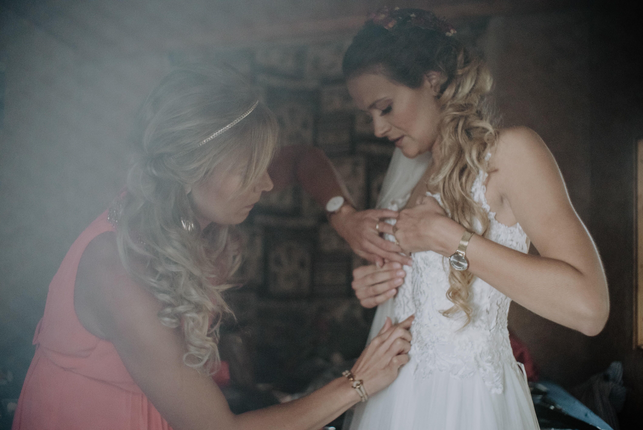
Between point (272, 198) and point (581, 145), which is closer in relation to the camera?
point (581, 145)

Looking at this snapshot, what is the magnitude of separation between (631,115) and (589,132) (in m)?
0.36

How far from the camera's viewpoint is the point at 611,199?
1.80m

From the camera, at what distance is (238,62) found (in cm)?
291

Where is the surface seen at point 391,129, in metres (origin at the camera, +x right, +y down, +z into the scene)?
(0.22, -0.27, 1.30)

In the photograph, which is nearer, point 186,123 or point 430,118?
point 186,123

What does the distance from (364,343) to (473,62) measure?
2314 millimetres

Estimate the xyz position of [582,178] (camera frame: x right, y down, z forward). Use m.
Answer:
(1.28, -0.18, 2.02)

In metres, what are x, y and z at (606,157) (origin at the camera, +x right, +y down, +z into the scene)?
(1.29, -0.26, 1.87)

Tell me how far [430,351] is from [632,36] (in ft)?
4.74

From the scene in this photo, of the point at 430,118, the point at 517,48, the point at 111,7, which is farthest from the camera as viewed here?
the point at 517,48

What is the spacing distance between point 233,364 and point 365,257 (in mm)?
1536

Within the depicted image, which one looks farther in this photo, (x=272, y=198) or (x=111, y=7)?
(x=272, y=198)

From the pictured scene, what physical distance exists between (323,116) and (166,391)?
265 cm

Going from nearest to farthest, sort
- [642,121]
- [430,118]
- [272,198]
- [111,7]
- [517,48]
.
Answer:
[111,7] → [430,118] → [642,121] → [517,48] → [272,198]

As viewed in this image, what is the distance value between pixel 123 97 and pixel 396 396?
1087 millimetres

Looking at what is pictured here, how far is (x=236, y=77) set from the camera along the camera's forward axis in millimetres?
1021

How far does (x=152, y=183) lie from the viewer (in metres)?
0.96

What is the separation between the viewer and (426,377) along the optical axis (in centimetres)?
111

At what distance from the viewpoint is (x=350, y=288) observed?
326 centimetres

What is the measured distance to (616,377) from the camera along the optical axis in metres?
1.75

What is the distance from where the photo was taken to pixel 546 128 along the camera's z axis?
212 centimetres

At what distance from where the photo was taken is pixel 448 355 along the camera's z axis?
1090 mm
